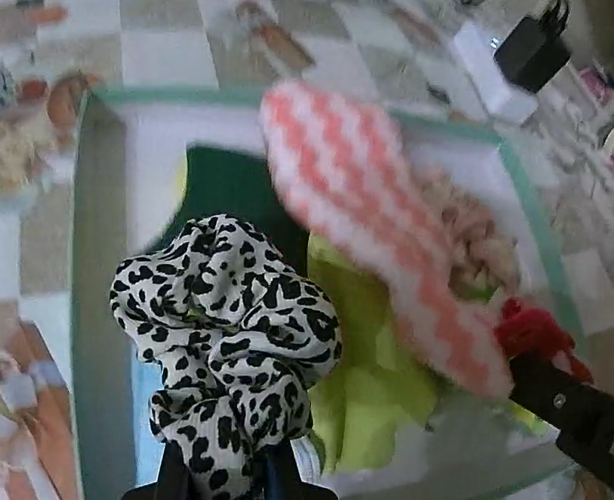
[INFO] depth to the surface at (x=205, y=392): 0.11 m.
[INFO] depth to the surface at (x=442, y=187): 0.27 m.
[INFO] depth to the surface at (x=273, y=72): 0.31 m.
